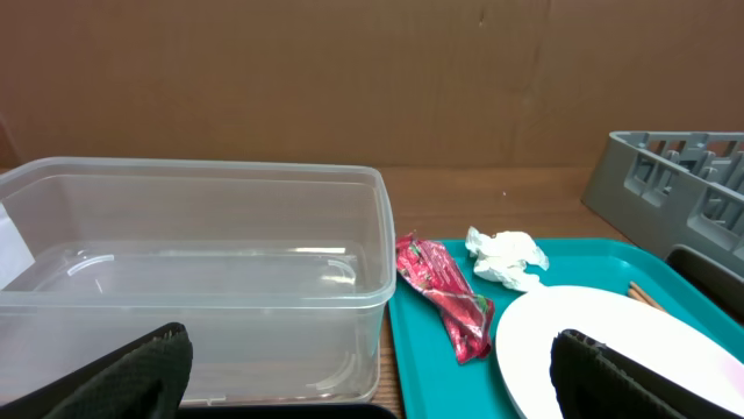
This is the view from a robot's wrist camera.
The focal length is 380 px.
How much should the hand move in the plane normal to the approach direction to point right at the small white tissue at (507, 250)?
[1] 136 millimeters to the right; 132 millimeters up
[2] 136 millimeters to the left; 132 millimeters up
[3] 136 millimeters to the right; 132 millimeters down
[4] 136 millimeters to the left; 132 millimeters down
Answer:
3
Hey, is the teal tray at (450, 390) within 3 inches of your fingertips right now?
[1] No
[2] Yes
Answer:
1
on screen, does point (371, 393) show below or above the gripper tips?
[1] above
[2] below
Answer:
2
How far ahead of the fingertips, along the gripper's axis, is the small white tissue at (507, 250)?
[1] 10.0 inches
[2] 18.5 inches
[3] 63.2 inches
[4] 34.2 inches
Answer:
1
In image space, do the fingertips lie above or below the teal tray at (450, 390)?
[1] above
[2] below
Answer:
1
